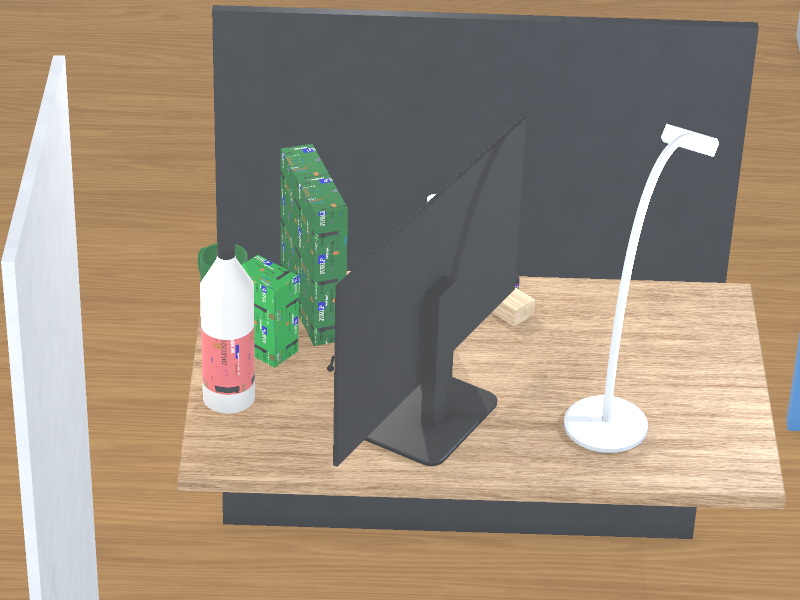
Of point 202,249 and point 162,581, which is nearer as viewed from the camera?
point 202,249

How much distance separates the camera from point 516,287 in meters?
4.426

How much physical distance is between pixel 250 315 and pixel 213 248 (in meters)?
0.324

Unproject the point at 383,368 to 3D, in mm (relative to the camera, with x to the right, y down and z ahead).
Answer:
(-26, 109, 3927)

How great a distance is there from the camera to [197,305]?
5936 millimetres

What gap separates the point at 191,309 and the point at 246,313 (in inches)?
74.60

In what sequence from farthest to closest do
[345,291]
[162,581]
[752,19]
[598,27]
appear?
1. [752,19]
2. [162,581]
3. [598,27]
4. [345,291]

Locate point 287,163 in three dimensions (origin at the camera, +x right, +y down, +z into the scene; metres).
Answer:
(-0.194, -0.235, 4.262)

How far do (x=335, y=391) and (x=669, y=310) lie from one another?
846 millimetres

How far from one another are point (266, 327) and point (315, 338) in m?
0.116

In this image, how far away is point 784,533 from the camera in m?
5.331

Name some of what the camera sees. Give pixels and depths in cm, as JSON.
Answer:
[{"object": "bottle", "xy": [227, 334], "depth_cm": 405.1}, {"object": "monitor", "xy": [427, 313], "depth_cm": 399.0}]

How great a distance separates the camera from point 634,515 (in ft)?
17.294

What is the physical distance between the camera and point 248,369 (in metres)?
4.116

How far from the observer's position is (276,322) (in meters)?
4.199

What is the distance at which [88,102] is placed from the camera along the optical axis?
6659 millimetres

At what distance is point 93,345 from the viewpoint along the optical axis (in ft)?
19.026

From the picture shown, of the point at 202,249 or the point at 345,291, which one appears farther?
the point at 202,249
